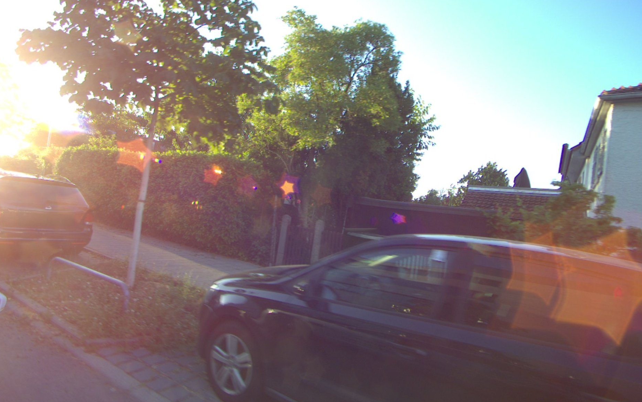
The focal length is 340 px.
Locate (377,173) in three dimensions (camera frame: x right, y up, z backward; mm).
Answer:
(1681, 765, -10056)

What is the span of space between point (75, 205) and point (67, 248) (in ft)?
2.45

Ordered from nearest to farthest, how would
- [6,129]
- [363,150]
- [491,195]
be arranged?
[363,150], [6,129], [491,195]

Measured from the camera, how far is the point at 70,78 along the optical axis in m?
4.59

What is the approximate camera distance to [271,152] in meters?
10.1

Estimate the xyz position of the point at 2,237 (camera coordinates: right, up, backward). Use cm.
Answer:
(-493, -55, -535)

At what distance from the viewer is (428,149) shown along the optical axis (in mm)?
13269

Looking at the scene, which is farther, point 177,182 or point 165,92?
point 177,182

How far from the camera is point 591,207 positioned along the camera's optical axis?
5.61m

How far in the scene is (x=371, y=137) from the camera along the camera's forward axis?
889 centimetres

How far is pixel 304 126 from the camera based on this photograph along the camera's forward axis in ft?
26.2

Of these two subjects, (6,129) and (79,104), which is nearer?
(79,104)

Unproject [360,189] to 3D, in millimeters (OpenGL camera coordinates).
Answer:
(1141, 324, -9743)

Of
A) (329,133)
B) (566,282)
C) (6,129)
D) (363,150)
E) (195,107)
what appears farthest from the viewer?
(6,129)

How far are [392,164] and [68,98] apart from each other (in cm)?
900

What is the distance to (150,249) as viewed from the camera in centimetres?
853

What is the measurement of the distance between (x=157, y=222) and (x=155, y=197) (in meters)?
0.74

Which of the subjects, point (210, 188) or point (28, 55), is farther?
point (210, 188)

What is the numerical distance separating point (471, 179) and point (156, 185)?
1305 inches

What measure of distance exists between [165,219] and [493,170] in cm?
3453

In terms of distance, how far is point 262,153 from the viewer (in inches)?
414

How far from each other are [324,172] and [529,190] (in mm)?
11214

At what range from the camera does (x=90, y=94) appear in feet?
13.4
